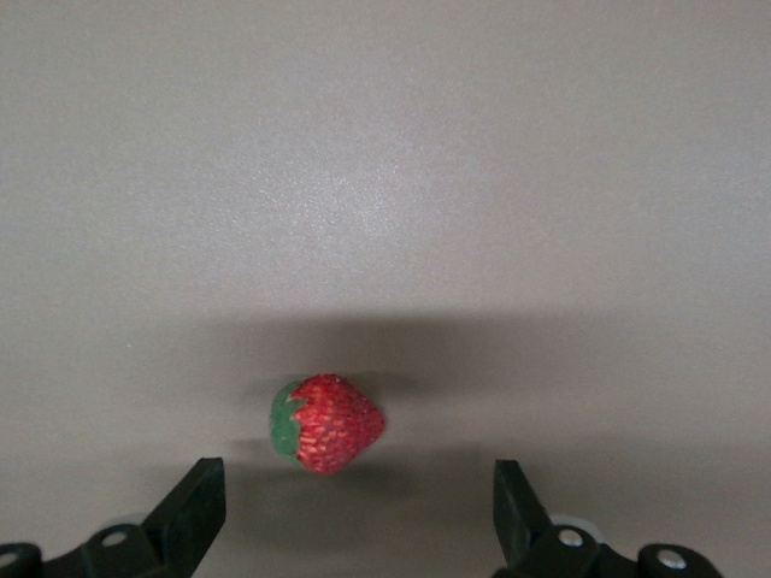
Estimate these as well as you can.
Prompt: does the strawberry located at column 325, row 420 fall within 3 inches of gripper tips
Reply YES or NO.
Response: YES

